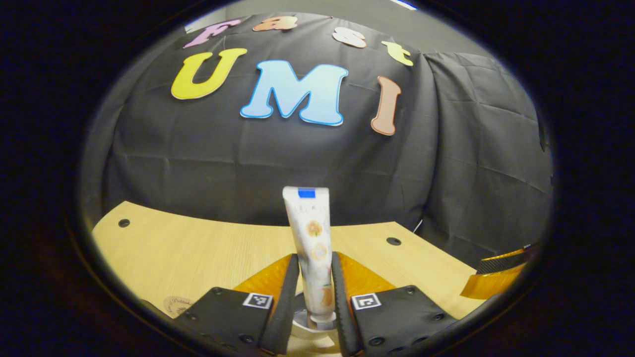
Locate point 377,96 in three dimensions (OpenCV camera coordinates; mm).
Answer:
(252, -408, 542)

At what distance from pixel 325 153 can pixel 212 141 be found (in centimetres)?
41.6

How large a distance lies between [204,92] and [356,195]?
2.537ft

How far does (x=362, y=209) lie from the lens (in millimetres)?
640

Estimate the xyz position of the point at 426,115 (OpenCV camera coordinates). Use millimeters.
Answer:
(571, -396, 616)

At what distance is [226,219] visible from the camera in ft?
1.671

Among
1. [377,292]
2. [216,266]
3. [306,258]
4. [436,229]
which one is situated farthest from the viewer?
[436,229]

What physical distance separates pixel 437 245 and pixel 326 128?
82.7 centimetres

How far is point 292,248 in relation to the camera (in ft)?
1.197

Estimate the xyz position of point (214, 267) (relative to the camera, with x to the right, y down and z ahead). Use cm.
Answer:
(-20.8, 19.7, 22.2)

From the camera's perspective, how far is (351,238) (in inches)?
17.84

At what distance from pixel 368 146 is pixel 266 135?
15.20 inches

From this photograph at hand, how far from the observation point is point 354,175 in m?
0.602

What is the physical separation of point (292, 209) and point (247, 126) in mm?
494

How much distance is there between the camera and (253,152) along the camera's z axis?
0.502 metres

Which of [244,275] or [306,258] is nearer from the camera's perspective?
[306,258]

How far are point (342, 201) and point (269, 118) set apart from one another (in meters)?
0.442

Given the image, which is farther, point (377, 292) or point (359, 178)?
point (359, 178)

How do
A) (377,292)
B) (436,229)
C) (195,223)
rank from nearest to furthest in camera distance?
1. (377,292)
2. (195,223)
3. (436,229)

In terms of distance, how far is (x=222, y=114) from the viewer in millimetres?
441

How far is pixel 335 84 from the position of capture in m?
0.496

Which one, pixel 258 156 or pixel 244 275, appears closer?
pixel 244 275

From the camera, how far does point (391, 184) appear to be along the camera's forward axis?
0.645 metres
